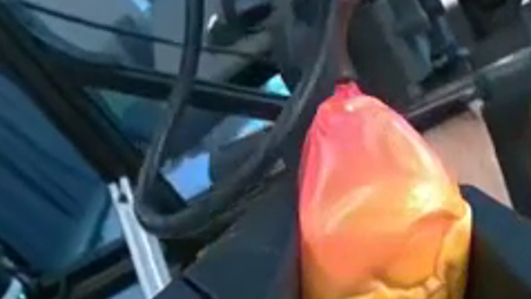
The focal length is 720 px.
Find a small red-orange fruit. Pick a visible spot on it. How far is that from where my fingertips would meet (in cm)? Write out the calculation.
Where the fingertips would meet: pixel (384, 211), depth ≈ 10.9 cm
Small red-orange fruit: pixel (375, 228), depth ≈ 9.0 cm
Ahead = object depth - fingertip depth = 9.0 - 10.9 = -1.9 cm
Right of the fingertips ≈ -0.3 cm
Down from the fingertips ≈ -0.1 cm
Total distance = √(ahead² + right² + down²) = √((-1.9)² + (-0.3)² + (-0.1)²) = 1.9 cm
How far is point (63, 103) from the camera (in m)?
0.631
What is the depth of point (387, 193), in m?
0.092
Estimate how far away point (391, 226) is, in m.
0.090
